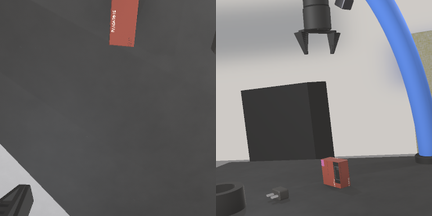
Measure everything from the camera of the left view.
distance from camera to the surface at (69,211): 0.62 meters
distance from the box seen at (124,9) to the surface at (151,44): 0.10 meters
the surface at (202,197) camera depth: 0.59 meters
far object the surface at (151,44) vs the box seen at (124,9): the surface at (151,44)
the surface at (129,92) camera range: 0.47 meters
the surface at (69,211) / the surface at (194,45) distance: 0.42 meters
